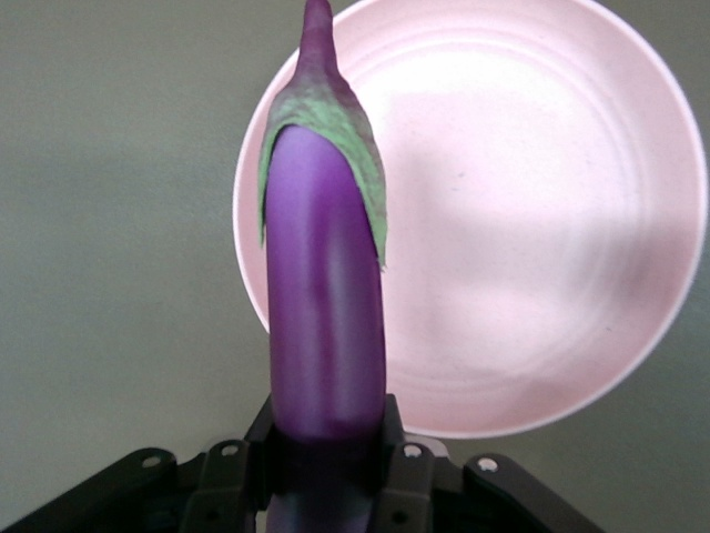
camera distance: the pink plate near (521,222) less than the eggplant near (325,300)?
No

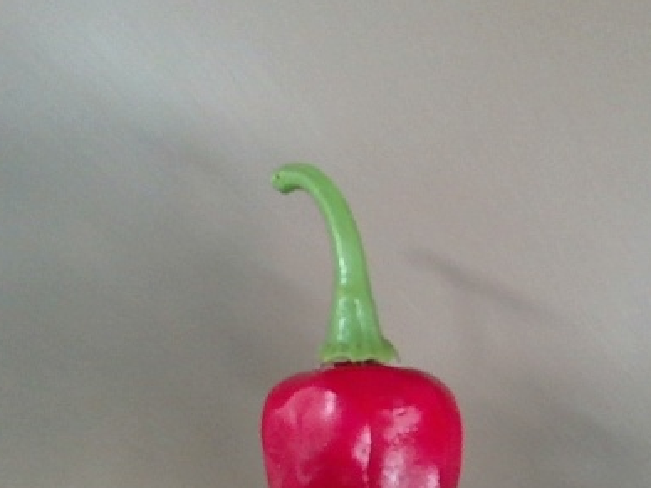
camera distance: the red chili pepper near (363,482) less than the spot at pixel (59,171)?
Yes

